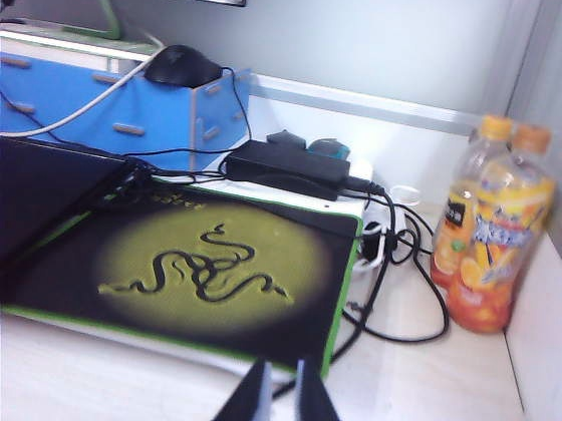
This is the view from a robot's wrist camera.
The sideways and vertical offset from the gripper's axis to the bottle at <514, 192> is 18 centimeters to the right and 15 centimeters down.
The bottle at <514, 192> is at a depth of 43 centimeters.
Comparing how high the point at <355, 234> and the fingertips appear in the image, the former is higher.
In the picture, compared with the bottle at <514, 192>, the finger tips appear lower.
